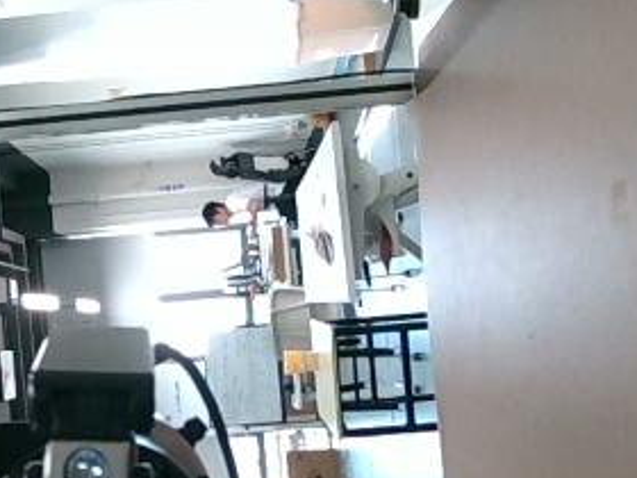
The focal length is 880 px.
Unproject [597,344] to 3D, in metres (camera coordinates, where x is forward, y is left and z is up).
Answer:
(0.744, -0.223, -0.087)

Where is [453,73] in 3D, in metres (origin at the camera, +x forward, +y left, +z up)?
(1.152, -0.164, 0.203)

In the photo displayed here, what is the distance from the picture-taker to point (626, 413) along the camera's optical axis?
27.37 inches

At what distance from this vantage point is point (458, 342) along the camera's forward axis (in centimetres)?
122.0

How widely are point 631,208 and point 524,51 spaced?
26.7 centimetres

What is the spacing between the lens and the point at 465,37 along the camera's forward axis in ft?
3.594

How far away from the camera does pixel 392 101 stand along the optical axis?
136.9cm

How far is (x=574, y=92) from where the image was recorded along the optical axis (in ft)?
2.524

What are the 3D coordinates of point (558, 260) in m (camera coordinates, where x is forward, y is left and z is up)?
(0.822, -0.211, -0.021)

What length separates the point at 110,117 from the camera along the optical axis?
1.313m

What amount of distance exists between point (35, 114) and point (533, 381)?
0.813 meters

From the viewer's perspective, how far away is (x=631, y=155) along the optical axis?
0.669m

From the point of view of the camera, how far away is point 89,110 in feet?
4.287

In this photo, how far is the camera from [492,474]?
107.5cm
